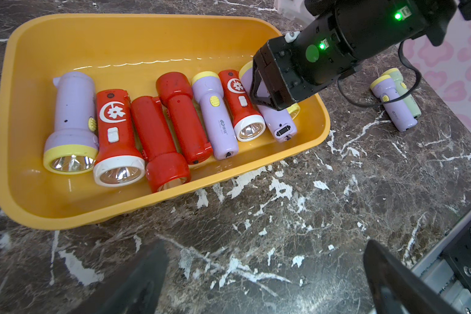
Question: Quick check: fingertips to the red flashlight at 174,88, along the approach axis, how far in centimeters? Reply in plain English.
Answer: The forward offset of the red flashlight at 174,88 from the gripper's fingertips along the approach axis is 21.1 cm.

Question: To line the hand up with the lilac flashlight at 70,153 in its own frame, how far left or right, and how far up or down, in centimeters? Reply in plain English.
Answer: The in-plane displacement from the gripper axis to the lilac flashlight at 70,153 amounts to 19.6 cm to the left and 2.2 cm down.

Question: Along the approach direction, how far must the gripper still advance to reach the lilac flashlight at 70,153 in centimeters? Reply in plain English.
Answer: In the pointing direction, the distance still to close between the jaws and the lilac flashlight at 70,153 is 11.4 cm.

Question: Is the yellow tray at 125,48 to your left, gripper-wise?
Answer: yes

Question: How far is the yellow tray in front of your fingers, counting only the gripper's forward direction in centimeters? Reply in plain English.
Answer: The approach-axis offset between the TCP and the yellow tray is 26.2 cm.

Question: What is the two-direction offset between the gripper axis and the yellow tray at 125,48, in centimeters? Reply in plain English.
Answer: To line the gripper up with the yellow tray at 125,48 in its own frame, it should move 20.6 cm to the left and 5.6 cm up.

